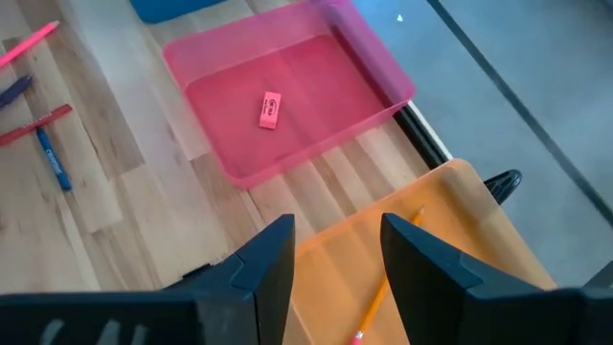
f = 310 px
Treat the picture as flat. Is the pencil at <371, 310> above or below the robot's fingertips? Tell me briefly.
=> The pencil at <371, 310> appears below the robot's fingertips in the picture.
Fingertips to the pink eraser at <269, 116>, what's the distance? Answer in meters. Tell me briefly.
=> Distance is 0.317 m.
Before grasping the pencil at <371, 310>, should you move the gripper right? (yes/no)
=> yes
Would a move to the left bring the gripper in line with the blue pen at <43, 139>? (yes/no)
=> yes
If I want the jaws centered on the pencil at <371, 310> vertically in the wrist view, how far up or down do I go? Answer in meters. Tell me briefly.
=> Should be 0.211 m down.
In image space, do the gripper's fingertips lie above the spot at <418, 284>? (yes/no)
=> Yes.
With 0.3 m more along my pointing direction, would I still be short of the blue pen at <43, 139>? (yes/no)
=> no
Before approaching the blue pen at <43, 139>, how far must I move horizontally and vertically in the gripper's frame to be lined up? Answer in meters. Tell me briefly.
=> Move 0.314 m left and 0.030 m down.
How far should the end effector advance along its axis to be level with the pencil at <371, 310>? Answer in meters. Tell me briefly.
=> 0.175 m forward.
